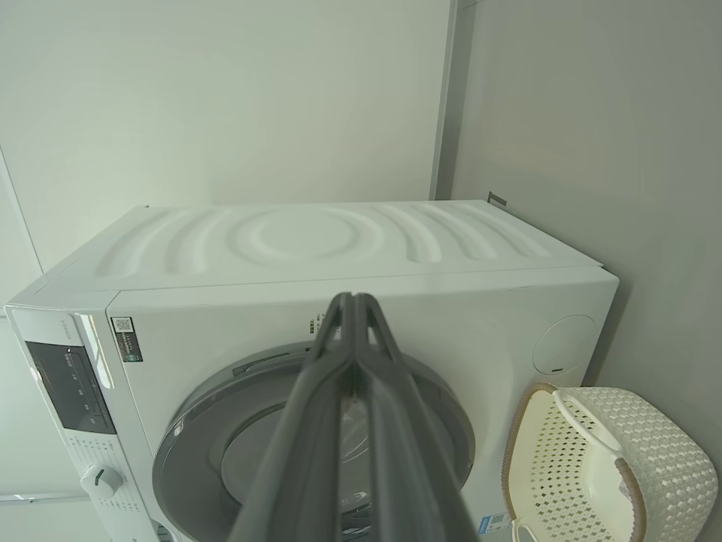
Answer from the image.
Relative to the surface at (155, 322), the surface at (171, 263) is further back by 8 centimeters.
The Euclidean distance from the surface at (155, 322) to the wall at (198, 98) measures 63 centimeters.
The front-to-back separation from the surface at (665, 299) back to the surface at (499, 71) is 36 centimeters.
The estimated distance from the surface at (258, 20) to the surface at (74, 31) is 39 centimeters.
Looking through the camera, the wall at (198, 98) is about 83 centimeters away.
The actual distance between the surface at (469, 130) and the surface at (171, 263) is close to 83 centimeters.
